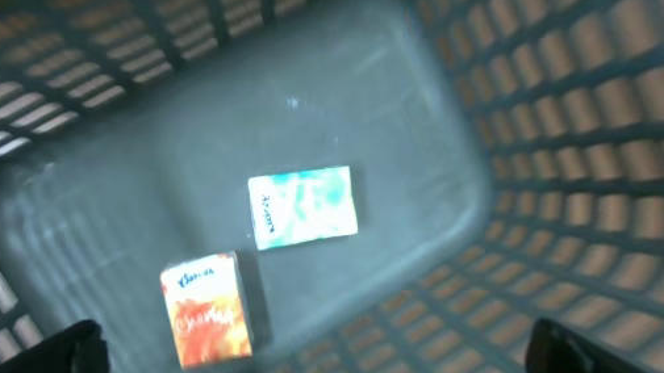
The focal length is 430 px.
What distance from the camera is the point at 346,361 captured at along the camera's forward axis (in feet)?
0.94

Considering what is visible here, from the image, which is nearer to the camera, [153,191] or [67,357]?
[67,357]

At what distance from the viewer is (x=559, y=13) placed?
0.23 meters

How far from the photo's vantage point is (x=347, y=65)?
0.34 m

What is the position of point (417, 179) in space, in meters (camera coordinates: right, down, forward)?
(0.069, -0.006, 0.351)

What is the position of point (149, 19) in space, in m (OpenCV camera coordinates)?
(-0.097, -0.089, 0.224)

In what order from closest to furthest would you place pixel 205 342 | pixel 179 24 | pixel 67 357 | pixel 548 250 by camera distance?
pixel 67 357, pixel 179 24, pixel 548 250, pixel 205 342

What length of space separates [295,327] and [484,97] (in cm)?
22.7

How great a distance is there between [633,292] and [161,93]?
1.038 ft

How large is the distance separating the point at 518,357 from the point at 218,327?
196 millimetres

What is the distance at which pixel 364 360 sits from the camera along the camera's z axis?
0.28m

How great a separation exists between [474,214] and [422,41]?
0.478ft

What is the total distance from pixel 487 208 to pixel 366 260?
10.7cm

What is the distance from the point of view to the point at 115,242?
1.024 feet

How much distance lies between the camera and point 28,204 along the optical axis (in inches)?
11.80

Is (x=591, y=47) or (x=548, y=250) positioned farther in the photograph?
(x=548, y=250)

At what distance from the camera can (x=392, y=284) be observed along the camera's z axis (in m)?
0.34

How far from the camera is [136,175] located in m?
0.31

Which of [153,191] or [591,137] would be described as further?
[153,191]

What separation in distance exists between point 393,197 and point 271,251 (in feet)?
0.35

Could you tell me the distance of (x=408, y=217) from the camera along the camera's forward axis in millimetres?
350

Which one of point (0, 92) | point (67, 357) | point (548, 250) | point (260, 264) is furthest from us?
point (260, 264)

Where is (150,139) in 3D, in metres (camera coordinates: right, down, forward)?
(-0.135, -0.035, 0.312)
